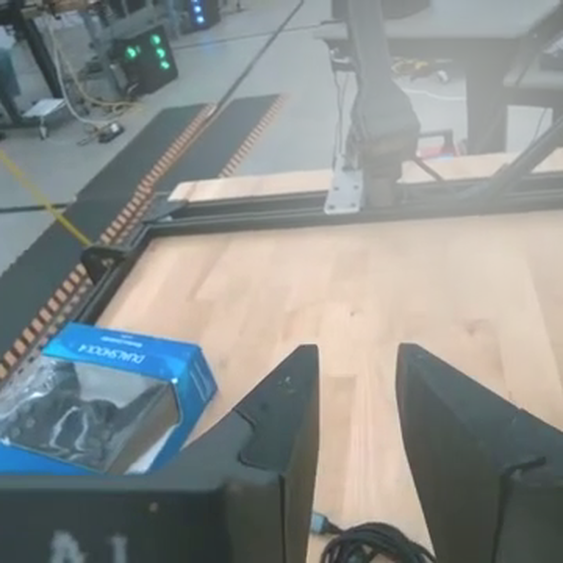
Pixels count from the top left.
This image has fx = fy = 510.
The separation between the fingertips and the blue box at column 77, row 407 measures 41 cm.
